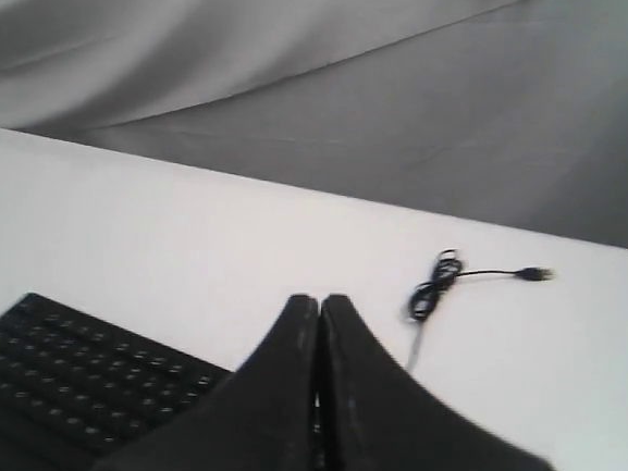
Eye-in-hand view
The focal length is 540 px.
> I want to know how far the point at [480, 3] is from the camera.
87.3 cm
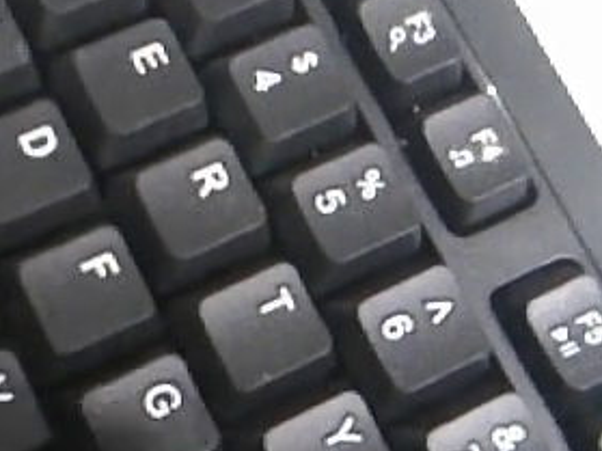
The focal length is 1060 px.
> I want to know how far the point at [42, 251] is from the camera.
13.4 cm
